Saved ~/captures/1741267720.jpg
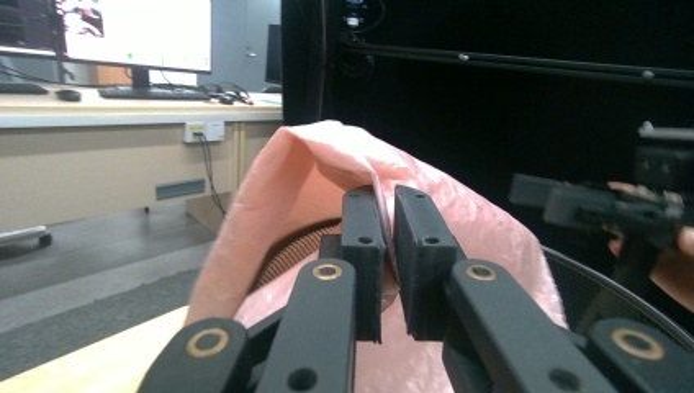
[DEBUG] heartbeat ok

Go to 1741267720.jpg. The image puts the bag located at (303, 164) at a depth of 5.9 in.
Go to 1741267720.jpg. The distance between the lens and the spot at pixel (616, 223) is 9.9 in.
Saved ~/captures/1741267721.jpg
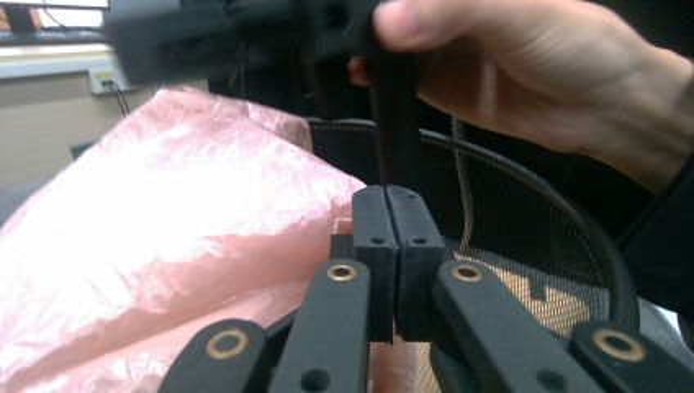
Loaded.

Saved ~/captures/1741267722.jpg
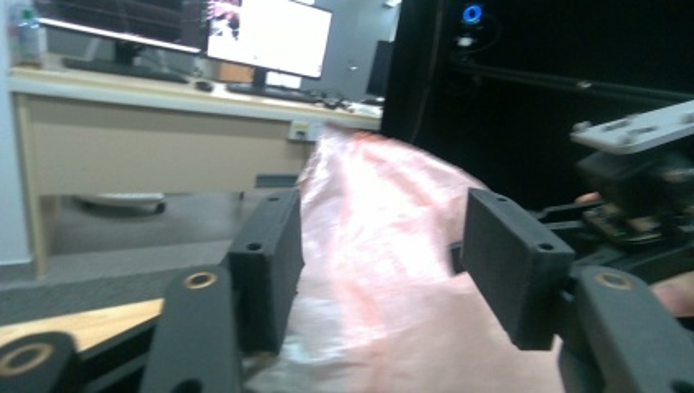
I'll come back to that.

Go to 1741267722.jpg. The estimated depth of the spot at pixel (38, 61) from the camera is 45.5 in.
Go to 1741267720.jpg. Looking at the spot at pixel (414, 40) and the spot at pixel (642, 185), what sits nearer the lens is the spot at pixel (642, 185).
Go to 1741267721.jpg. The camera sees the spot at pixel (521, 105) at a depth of 7.1 in.
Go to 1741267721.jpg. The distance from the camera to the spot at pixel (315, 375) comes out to 1.9 in.
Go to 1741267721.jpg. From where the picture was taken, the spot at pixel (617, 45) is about 5.9 in away.
